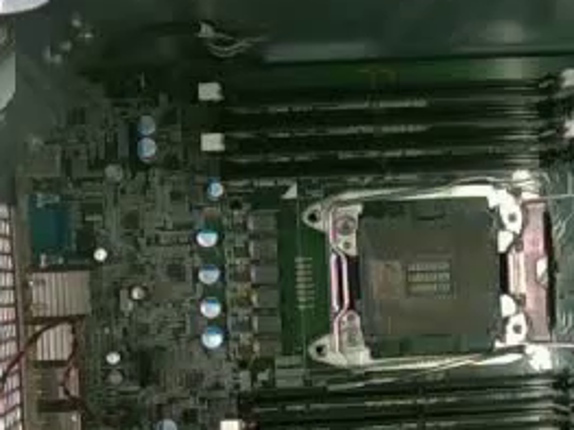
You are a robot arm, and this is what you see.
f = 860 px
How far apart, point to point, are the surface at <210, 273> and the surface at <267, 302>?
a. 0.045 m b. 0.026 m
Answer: b.
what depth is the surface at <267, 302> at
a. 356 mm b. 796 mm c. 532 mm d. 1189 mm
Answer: a.
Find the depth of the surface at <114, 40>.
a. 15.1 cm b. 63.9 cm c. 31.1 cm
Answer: c.
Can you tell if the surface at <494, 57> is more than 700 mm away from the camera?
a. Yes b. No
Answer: b.
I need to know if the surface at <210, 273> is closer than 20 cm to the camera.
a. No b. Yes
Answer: a.
